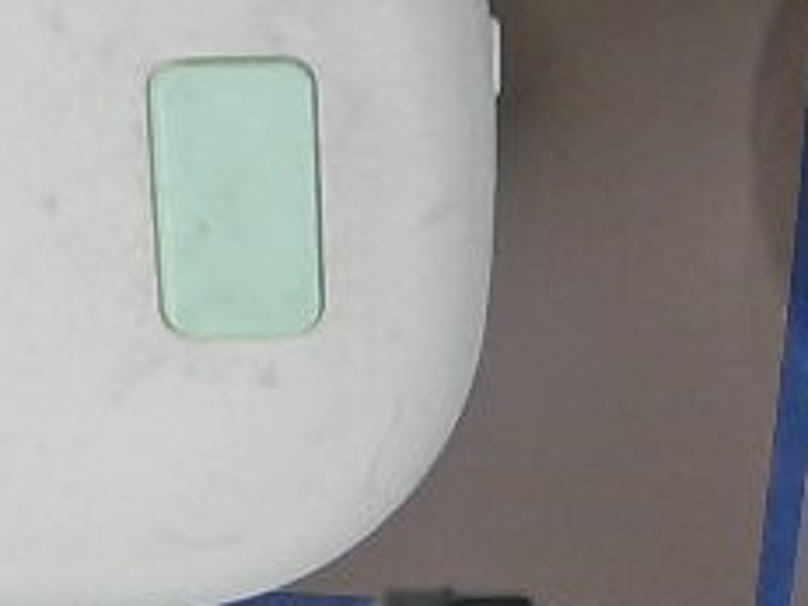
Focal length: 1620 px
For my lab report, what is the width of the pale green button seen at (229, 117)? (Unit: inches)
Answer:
1.0 inches
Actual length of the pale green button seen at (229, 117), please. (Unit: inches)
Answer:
1.8 inches
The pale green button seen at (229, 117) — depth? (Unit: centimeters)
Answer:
25.0 centimeters
